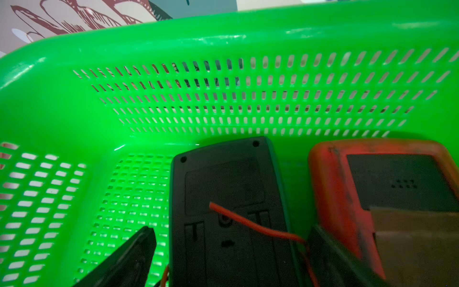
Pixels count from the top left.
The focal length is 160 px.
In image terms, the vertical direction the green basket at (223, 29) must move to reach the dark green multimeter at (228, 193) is down.
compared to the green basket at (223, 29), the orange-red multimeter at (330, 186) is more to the right in this shot.
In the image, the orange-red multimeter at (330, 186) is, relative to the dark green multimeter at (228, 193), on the right.
